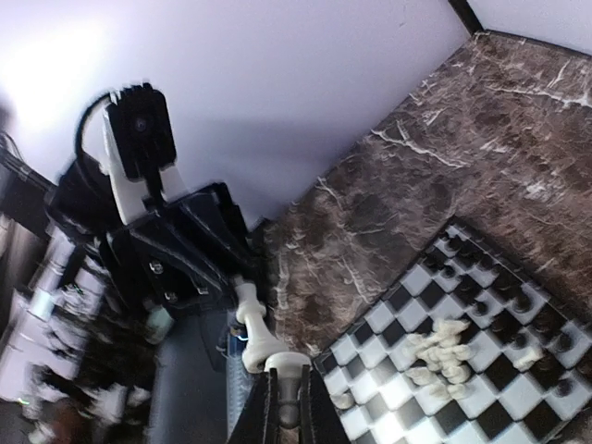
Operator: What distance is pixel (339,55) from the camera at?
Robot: Roughly 60.3 centimeters.
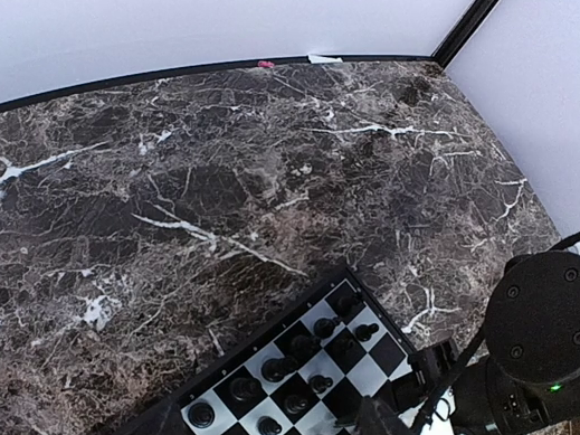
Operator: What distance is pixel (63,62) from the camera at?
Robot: Roughly 35.0 centimeters.
